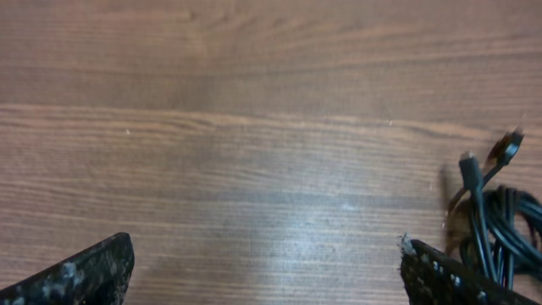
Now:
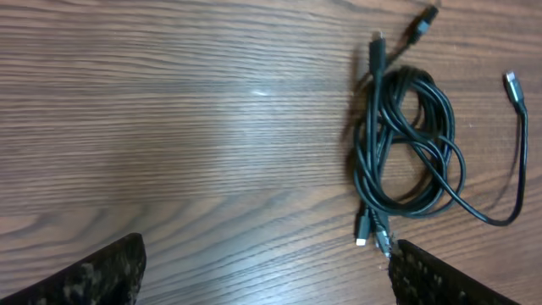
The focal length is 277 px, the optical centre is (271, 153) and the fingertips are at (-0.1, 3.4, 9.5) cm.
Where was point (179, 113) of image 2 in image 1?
[270, 223]
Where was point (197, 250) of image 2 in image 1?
out of view
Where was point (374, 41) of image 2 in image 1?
[463, 161]
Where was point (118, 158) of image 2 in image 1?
[208, 264]
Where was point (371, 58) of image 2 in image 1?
[464, 176]
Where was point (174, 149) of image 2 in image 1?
[262, 260]
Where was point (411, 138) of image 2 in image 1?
[538, 266]
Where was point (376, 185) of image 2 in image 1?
out of view
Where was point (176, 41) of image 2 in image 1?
[274, 158]
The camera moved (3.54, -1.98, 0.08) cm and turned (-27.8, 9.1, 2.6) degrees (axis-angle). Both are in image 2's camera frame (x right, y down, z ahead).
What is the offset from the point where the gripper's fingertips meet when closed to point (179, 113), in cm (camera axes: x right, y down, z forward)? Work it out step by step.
Match in image 1: (270, 223)
Lens distortion: small
Corrected for the turn = (270, 223) rotated by (27.8, -9.1, -2.6) degrees = (225, 87)
Parallax in x = 225 - 179 = 46 px
Pixels from centre = 225 - 271 = -46 px
Depth = (focal length * move right - pixels from centre * move ahead) / parallax = (277 * 3.54 - (-46) * 0.08) / 46 = (980.58 - (-3.68)) / 46 = 984.26 / 46 = 21.4 cm
Right of the camera = (x - centre x) * depth / focal length = (179 - 271) * 21.4 / 277 = -7.1 cm
Down from the camera = (y - centre y) * depth / focal length = (113 - 153) * 21.4 / 277 = -3.1 cm
From the fingertips = (right, down, depth) - fingertips = (-7.1, -3.1, 21.4) - (-0.1, 3.4, 9.5) = (-7.0, -6.5, 11.9) cm
Between the fingers? no
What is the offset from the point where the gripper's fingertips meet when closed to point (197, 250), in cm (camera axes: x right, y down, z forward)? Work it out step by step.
Match in image 1: out of view, so can't triangulate
Depth ~ 22.1 cm
Right of the camera = (x - centre x) * depth / focal length = (197 - 271) * 22.1 / 277 = -5.9 cm
Down from the camera = (y - centre y) * depth / focal length = (250 - 153) * 22.1 / 277 = 7.7 cm
From the fingertips = (right, down, depth) - fingertips = (-5.9, 7.7, 22.1) - (-0.1, 3.4, 9.5) = (-5.8, 4.3, 12.6) cm
Between the fingers? no
